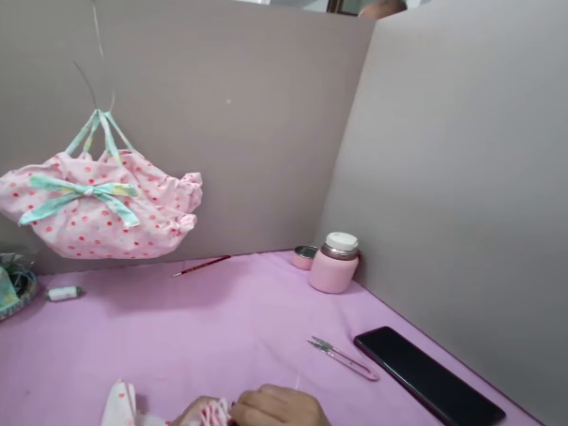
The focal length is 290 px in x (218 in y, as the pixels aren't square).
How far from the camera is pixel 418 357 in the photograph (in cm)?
47.2

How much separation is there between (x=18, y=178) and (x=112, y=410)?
1.292 feet

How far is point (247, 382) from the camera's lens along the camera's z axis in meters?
0.375

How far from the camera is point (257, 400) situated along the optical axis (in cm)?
24.9

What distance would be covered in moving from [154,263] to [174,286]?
0.114 metres

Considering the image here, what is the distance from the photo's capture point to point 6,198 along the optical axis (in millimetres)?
335

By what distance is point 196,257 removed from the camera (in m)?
0.662

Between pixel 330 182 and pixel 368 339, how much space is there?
1.307 ft

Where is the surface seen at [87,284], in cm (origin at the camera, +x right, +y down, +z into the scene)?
(-38.5, 18.8, 50.8)

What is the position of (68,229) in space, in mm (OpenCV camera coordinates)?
(-295, 29, 352)

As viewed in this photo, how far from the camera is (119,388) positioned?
0.296 meters

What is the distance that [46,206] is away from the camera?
328mm

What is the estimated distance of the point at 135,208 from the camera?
1.264 feet

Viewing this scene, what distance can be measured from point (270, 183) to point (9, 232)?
0.521 meters

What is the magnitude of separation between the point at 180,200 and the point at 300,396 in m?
0.368

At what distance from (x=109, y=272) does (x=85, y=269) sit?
48mm

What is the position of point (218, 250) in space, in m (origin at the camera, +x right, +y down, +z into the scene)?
(-0.152, 0.115, 0.658)

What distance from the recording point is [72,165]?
341 mm
